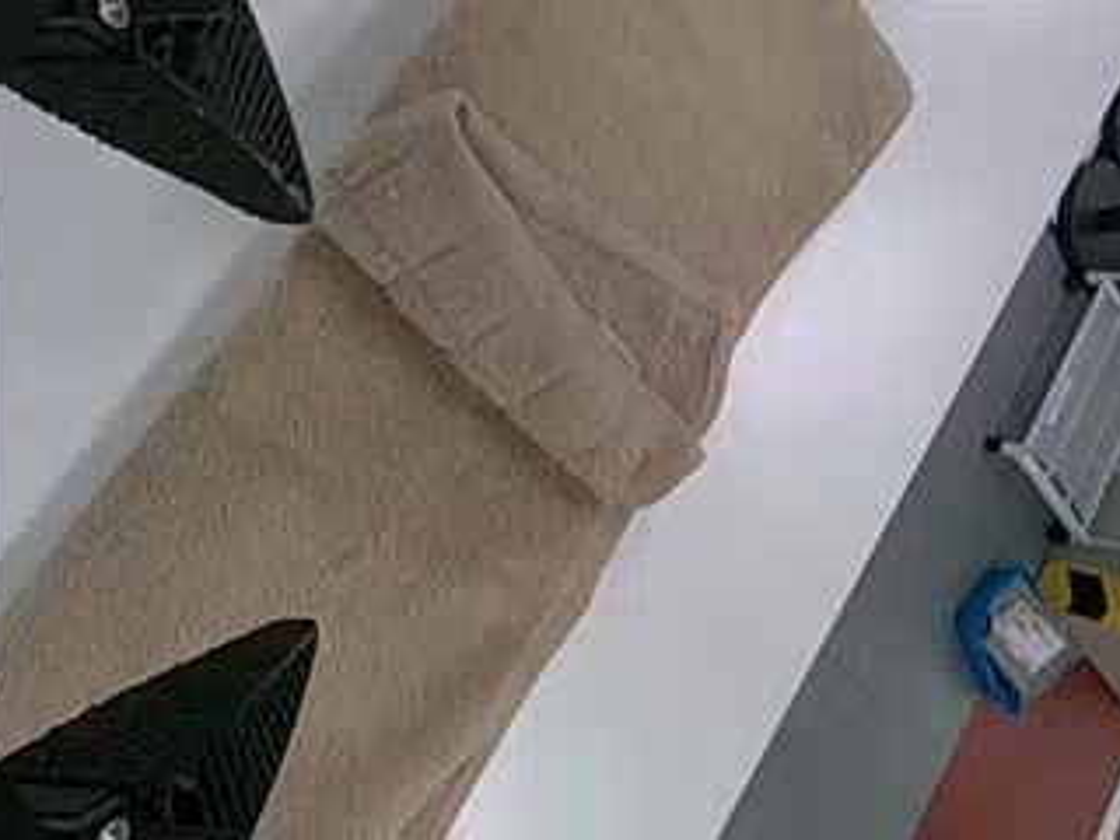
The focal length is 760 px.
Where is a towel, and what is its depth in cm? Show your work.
Location: (390, 481)
Opposite edges: (281, 279), (628, 516)
Size in pixels = sqrt((628 - 281)^2 + (516 - 279)^2) = 420 px
Physical size: about 15.8 cm
Depth = focal length * physical size / size in pixels = 760 * 15.8 / 420 = 28.6 cm
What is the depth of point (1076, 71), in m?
0.48
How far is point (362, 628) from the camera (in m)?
0.26
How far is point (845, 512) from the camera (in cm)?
39.5
